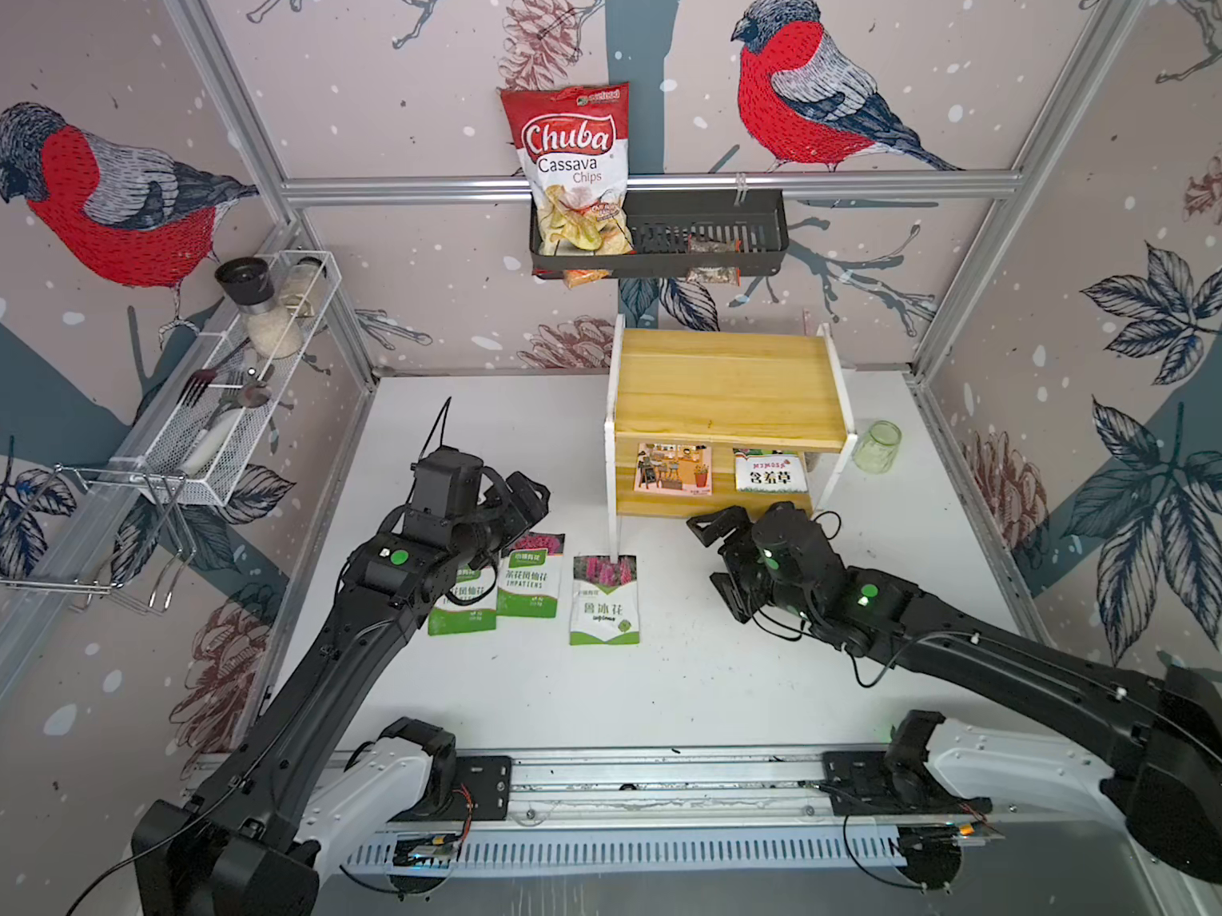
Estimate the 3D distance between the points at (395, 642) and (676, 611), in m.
0.505
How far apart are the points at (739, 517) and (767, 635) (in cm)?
14.0
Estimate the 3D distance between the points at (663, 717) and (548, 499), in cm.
35.1
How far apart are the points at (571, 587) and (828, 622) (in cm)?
45.4
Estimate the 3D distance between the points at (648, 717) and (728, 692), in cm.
12.0
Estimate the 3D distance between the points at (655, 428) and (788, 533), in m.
0.200
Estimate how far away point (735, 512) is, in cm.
72.0
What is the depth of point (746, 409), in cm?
72.9
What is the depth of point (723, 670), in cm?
84.9
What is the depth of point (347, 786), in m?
0.542
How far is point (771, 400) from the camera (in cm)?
74.4
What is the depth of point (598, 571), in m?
0.941
